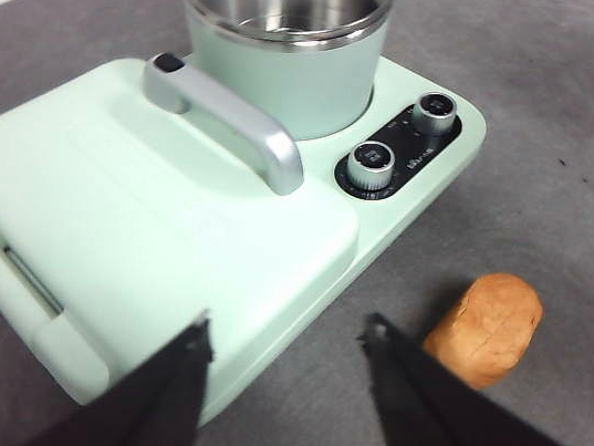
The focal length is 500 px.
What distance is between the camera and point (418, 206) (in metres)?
0.367

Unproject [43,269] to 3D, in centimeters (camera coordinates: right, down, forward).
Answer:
(-14.5, 2.7, 28.8)

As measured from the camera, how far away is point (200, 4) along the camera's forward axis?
1.143ft

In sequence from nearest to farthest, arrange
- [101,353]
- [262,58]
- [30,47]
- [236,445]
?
[101,353]
[236,445]
[262,58]
[30,47]

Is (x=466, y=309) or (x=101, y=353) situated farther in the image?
(x=466, y=309)

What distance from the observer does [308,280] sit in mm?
288

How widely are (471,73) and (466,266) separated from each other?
263 millimetres

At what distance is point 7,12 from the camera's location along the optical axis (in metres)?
0.608

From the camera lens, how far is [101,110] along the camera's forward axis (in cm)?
37.0

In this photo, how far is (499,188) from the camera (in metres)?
0.454

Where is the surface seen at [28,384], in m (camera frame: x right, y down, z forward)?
(-0.176, 0.106, 0.331)

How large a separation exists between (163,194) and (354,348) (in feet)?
0.553

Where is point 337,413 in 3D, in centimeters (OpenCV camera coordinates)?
(2.6, 12.3, 32.9)

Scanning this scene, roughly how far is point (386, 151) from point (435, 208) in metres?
0.101

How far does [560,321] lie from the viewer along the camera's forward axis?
0.374 metres

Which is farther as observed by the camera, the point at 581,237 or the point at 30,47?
the point at 30,47

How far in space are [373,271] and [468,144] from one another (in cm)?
12.8

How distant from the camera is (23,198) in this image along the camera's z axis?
0.315 m

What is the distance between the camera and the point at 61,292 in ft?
0.917

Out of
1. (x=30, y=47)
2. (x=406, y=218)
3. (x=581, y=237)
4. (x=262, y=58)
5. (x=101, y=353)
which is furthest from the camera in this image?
(x=30, y=47)

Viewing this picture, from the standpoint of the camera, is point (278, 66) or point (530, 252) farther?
point (530, 252)

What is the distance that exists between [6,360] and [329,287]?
0.735 feet

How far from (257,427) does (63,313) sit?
138 millimetres
